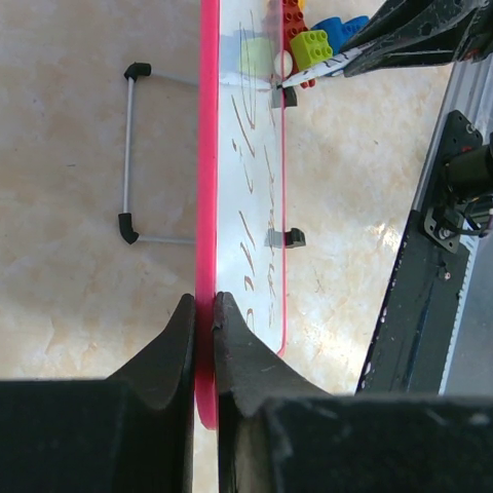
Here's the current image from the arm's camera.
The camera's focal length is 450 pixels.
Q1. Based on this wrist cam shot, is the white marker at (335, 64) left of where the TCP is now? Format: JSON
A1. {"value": false}

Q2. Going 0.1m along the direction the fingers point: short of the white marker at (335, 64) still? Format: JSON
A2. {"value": true}

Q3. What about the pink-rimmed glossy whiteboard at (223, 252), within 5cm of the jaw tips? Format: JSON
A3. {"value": true}

